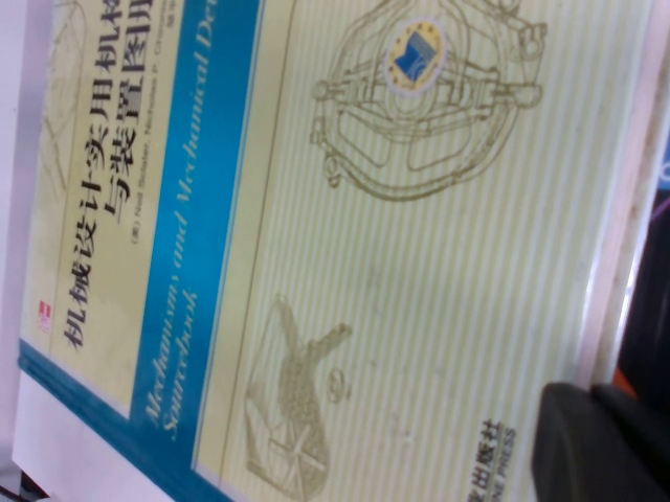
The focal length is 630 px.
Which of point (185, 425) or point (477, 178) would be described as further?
point (185, 425)

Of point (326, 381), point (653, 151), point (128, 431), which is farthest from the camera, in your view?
point (128, 431)

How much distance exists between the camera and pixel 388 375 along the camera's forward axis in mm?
146

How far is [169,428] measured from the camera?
20.6 cm

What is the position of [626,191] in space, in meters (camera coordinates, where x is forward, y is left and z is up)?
(0.114, -0.052, 0.013)

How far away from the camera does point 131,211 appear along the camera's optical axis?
0.22 metres

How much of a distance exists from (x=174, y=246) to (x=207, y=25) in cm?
6.8

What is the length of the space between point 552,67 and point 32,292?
0.23m

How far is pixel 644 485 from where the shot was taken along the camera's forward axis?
83mm

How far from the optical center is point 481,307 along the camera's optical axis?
0.13 metres

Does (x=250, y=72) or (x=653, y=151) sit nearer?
(x=653, y=151)

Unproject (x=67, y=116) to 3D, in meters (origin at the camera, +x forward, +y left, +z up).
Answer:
(0.246, 0.102, 0.057)

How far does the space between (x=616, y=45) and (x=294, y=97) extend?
8.0 centimetres

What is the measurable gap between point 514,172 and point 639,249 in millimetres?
28

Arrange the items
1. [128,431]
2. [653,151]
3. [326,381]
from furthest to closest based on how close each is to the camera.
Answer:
[128,431] > [326,381] > [653,151]

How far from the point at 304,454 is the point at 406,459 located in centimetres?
3.3

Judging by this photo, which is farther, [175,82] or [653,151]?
[175,82]

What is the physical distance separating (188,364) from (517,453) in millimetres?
108

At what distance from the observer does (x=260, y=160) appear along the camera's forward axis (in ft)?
0.57

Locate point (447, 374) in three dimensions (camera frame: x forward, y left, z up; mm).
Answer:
(136, -24, -24)

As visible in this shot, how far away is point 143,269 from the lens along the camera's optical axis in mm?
216

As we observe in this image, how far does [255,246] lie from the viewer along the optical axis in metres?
0.17

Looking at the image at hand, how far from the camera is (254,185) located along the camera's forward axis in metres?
0.17
